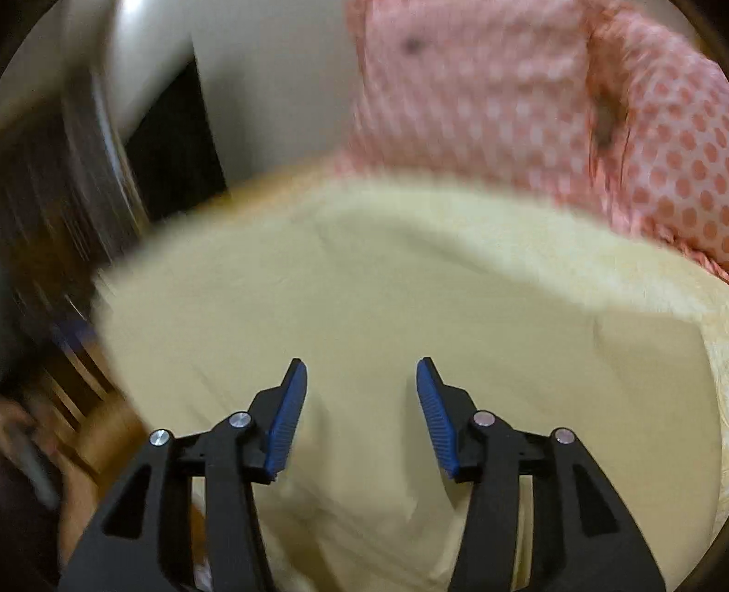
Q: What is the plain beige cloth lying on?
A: A bed
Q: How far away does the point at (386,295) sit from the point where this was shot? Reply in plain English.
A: The point at (386,295) sits 18.4 cm from the camera.
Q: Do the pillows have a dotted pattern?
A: Yes, they are covered in dots.
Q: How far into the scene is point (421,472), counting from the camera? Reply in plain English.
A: Point (421,472) sits 9.9 cm from the camera.
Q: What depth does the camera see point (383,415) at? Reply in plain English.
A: The camera sees point (383,415) at a depth of 12.5 cm.
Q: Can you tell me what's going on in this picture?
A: A black gripper with blue pads on its fingers is held over beige fabric spread on a bed, with pinkish-red polka-dot pillows at the back and a blurry, dark area off to the left.
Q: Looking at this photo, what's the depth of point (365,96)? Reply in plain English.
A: From the viewpoint of this photo, point (365,96) is 40.6 cm away.
